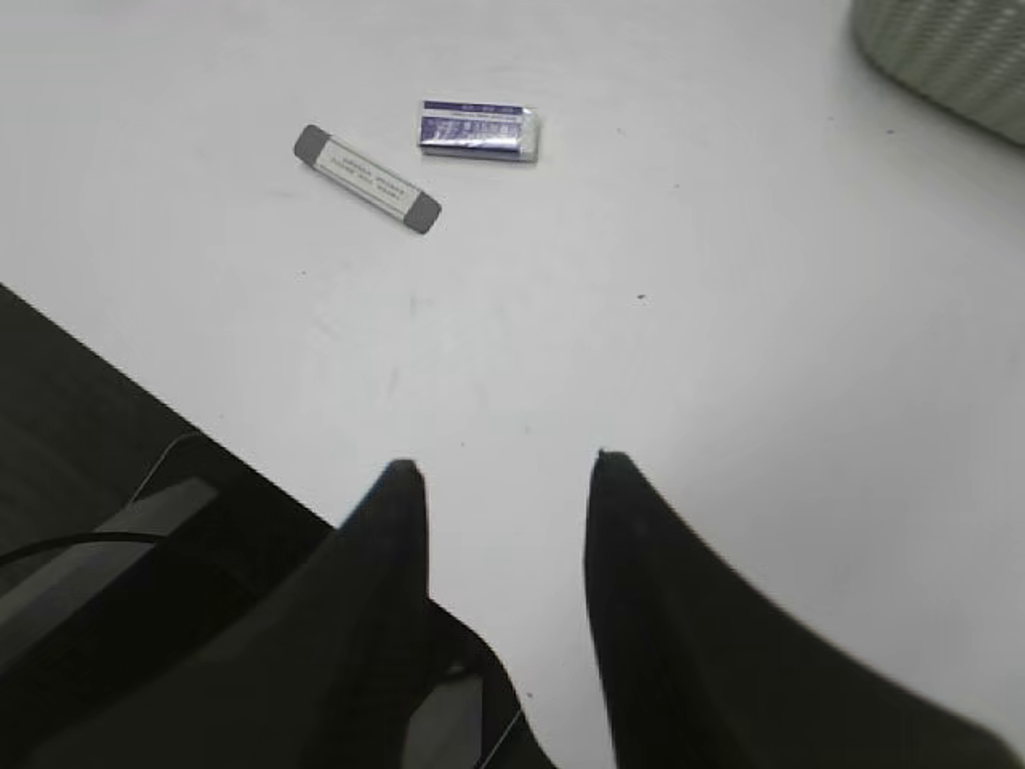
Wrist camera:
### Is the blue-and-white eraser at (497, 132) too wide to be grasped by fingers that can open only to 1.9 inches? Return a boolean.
False

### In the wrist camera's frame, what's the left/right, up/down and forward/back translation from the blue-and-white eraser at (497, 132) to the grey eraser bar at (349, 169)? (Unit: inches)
2.4 inches left, 0.6 inches down and 0.2 inches forward

